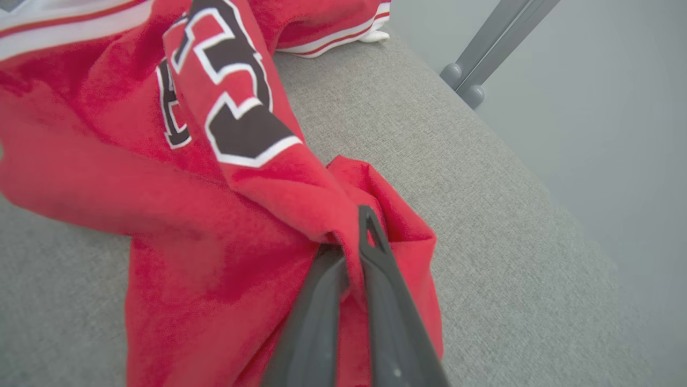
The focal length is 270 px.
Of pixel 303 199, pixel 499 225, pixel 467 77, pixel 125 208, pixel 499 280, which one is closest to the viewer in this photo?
pixel 303 199

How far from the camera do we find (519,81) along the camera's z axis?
0.465 metres

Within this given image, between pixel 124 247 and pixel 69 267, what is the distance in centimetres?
2.5

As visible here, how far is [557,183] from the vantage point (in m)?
0.492

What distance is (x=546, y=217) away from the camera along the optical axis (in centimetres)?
23.3

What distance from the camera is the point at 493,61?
1.581ft

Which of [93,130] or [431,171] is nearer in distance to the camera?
[93,130]

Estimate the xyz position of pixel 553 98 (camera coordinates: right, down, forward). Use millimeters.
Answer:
(359, -159, 438)

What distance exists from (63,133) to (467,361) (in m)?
0.237

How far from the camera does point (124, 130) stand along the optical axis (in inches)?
5.40

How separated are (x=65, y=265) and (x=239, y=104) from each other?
118mm

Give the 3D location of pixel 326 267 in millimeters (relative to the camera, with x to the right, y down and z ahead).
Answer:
(-4, 22, 76)

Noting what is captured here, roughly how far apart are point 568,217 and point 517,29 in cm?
35.4

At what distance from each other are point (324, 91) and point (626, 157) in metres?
0.502

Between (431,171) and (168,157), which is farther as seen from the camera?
(431,171)

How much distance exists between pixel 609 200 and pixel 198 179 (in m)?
0.620

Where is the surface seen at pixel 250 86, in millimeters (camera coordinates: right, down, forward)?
(-32, -37, 92)

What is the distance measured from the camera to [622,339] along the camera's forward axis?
0.199 metres

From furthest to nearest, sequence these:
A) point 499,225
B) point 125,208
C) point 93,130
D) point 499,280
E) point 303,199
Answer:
point 499,225 > point 499,280 > point 93,130 > point 125,208 > point 303,199

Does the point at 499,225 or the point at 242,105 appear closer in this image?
the point at 242,105

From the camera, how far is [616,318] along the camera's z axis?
20.7cm

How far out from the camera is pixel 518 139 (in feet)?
1.676

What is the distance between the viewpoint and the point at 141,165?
117mm
